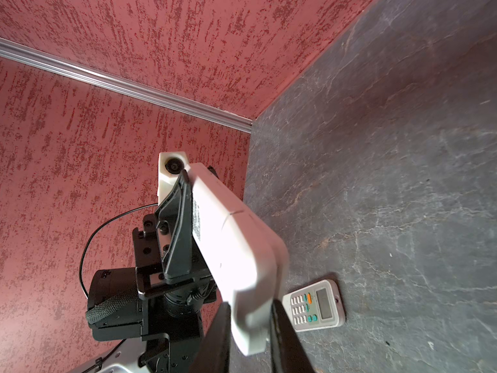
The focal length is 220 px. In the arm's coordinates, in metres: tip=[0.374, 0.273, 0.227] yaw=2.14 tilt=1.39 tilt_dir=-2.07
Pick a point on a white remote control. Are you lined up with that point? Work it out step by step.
White remote control: pixel (314, 307)
Spot straight below the gripper: (244, 313)
Gap right in the picture: about -0.202 m (as if seen from straight overhead; perspective puts the point's pixel right of the landing spot)
Gap up in the picture: about 0.026 m
Picture right, in the arm's axes = (cos(yaw), sin(yaw)) = (cos(2.14), sin(2.14)) = (-0.539, 0.842)
Picture up, in the arm's axes = (-sin(yaw), cos(yaw)) = (-0.842, -0.539)
Move = gap right * picture right + gap up * picture up = -0.202 * (-0.539, 0.842) + 0.026 * (-0.842, -0.539) = (0.087, -0.184) m
Goal = tip + move = (0.374, 0.273) + (0.087, -0.184) = (0.461, 0.089) m
Distance to move = sqrt(0.087^2 + (-0.184)^2) = 0.204 m
Lined up (within 0.02 m)? 0.204 >= 0.02, so no
